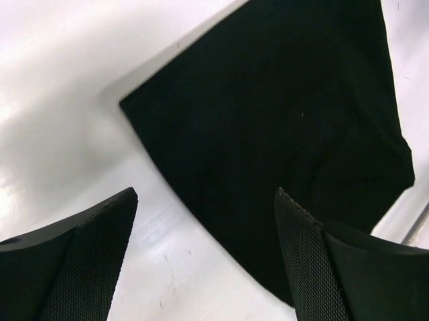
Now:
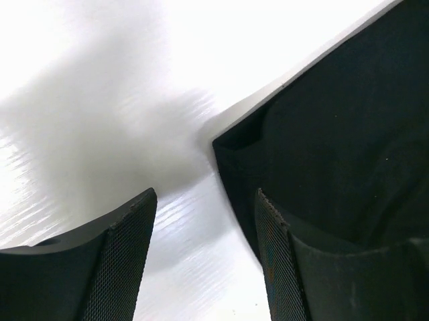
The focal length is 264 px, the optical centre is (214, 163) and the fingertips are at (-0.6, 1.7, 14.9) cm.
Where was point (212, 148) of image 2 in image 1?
[118, 108]
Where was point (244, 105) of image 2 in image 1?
[148, 67]
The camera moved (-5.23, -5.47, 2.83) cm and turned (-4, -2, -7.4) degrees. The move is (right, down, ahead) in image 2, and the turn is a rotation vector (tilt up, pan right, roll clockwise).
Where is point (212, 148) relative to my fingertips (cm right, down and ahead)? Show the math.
Same point in image 1: (118, 108)
Lens distortion: small
Without the rotation = (118, 108) rotated by (4, 2, 7.4) degrees = (136, 78)
Parallax in x = 136 - 212 = -76 px
Pixels from centre = 136 - 214 = -78 px
Depth = (focal length * move right - pixels from centre * move ahead) / parallax = (264 * (-5.23) - (-78) * 2.83) / (-76) = (-1380.72 - (-220.74)) / (-76) = -1159.98 / (-76) = 15.3 cm
Right of the camera = (x - centre x) * depth / focal length = (212 - 214) * 15.3 / 264 = -0.1 cm
Down from the camera = (y - centre y) * depth / focal length = (148 - 163) * 15.3 / 264 = -0.9 cm
Offset = (right, down, depth) - fingertips = (-0.1, -0.9, 15.3) - (-0.6, 1.7, 14.9) = (0.5, -2.6, 0.4) cm
Between the fingers? no
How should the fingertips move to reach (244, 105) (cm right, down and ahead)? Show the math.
Same point in image 1: (148, 67)
Lens distortion: small
Without the rotation = (148, 67) rotated by (4, 2, 7.4) degrees = (170, 39)
Parallax in x = 170 - 244 = -74 px
Pixels from centre = 170 - 214 = -44 px
Depth = (focal length * move right - pixels from centre * move ahead) / parallax = (264 * (-5.23) - (-44) * 2.83) / (-74) = (-1380.72 - (-124.52)) / (-74) = -1256.2 / (-74) = 17.0 cm
Right of the camera = (x - centre x) * depth / focal length = (244 - 214) * 17.0 / 264 = 1.9 cm
Down from the camera = (y - centre y) * depth / focal length = (105 - 163) * 17.0 / 264 = -3.7 cm
Offset = (right, down, depth) - fingertips = (1.9, -3.7, 17.0) - (-0.6, 1.7, 14.9) = (2.5, -5.4, 2.1) cm
Between the fingers? no
